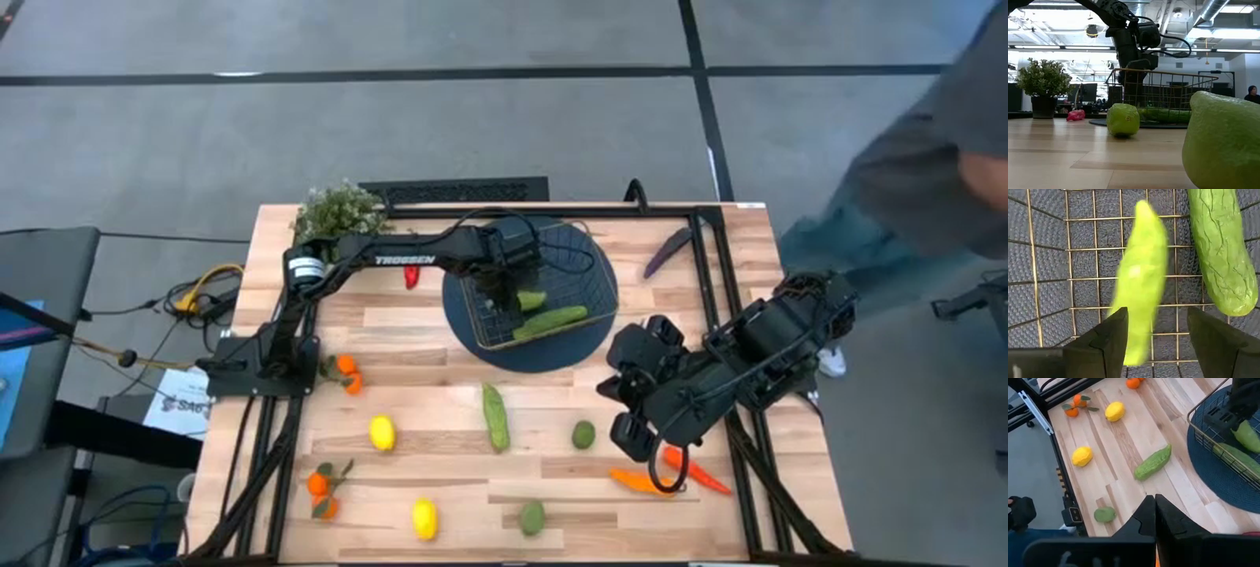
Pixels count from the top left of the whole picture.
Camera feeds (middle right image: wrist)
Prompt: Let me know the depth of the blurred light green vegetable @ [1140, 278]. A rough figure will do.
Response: Approx. 5 inches.

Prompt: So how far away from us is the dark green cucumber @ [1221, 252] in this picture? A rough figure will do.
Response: Approx. 5 inches.

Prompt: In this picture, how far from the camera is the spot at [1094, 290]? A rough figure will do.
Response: Approx. 7 inches.

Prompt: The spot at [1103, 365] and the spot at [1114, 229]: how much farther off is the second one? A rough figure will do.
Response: Approx. 4 inches.

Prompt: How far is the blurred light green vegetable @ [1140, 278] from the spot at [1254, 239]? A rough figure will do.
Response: Approx. 5 inches.

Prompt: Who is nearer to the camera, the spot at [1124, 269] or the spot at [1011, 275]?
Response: The spot at [1124, 269].

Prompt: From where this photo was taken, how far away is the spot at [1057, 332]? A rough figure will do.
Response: Approx. 7 inches.

